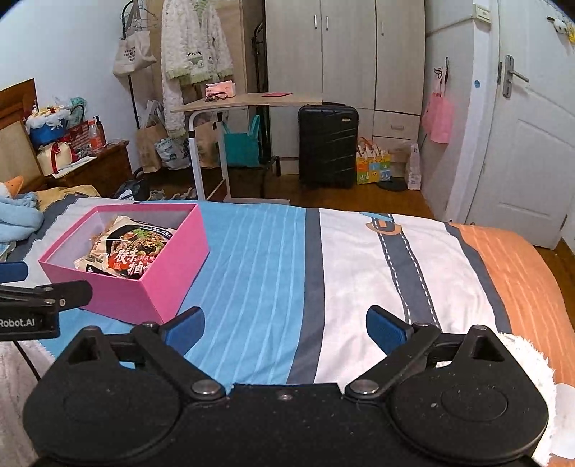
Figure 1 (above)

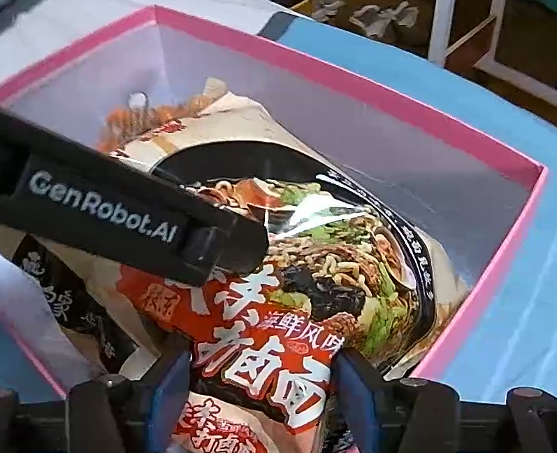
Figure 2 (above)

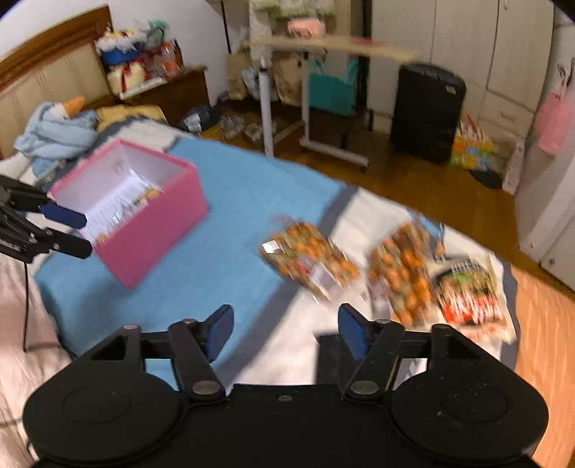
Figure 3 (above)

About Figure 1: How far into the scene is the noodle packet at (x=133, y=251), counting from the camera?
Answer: 37.4cm
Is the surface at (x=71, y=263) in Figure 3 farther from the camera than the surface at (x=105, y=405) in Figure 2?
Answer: yep
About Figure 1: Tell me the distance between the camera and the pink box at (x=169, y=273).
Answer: 37.8cm
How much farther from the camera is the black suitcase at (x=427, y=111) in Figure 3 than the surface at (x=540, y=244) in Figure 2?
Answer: 76.1cm
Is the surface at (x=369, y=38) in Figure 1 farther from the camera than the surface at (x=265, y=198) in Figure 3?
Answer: yep
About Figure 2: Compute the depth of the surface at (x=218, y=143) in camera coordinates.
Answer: 20.9cm
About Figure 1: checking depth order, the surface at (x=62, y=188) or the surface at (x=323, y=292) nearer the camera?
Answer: the surface at (x=323, y=292)
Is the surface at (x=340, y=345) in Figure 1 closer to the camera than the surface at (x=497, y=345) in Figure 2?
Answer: nope
